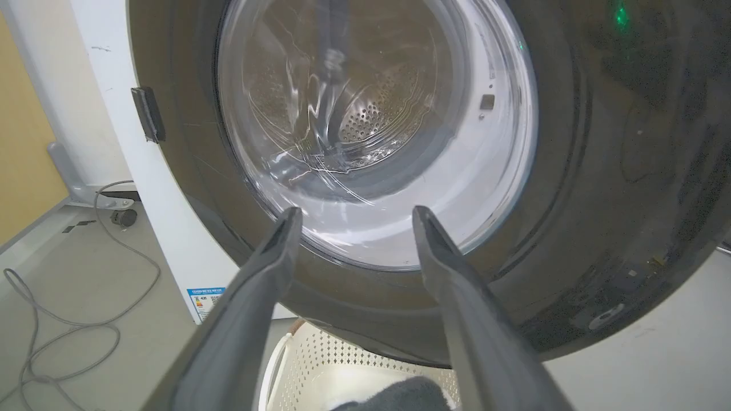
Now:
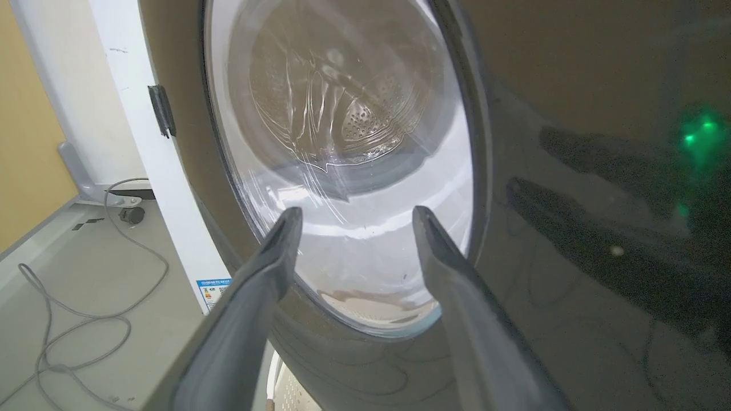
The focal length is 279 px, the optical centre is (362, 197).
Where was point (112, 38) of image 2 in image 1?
[93, 36]
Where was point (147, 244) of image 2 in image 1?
[138, 247]
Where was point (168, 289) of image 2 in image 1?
[159, 296]
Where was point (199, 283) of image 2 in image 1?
[189, 292]
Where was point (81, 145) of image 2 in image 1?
[72, 145]
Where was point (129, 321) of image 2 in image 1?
[119, 329]
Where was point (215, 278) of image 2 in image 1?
[206, 287]
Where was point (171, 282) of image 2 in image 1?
[162, 288]
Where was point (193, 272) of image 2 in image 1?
[182, 281]
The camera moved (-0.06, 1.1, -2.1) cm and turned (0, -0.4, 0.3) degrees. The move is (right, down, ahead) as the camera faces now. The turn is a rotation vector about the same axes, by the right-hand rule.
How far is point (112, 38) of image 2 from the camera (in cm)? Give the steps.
Match in image 1: (93, 36)
Lens distortion: too large to triangulate
Estimated depth ≈ 30.7 cm
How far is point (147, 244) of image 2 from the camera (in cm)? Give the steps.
Match in image 1: (138, 247)
Lens distortion: small
With the camera's turn undone = (138, 247) rotated by (0, 0.4, -0.3) degrees = (141, 248)
Disparity in x = 141 - 147 = -6 px, too small to triangulate
Estimated depth ≈ 80.9 cm
